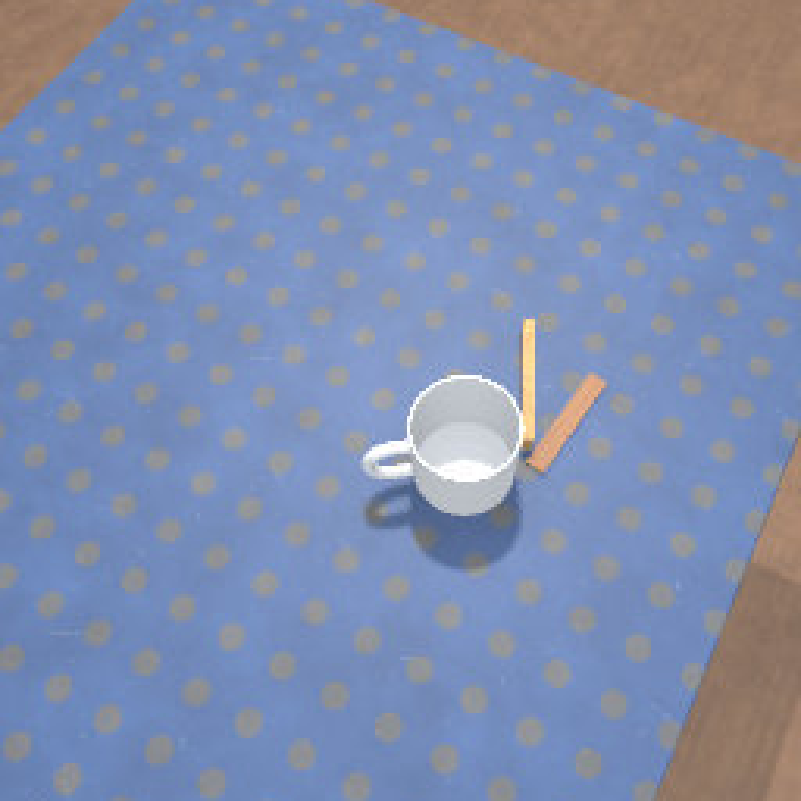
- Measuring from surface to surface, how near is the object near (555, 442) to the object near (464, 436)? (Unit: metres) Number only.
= 0.01
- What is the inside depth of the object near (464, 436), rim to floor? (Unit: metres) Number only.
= 0.08
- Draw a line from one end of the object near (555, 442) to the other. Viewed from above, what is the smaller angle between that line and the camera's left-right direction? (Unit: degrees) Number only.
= 53
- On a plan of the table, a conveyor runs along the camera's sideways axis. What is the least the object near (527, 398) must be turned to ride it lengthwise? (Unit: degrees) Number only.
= 86
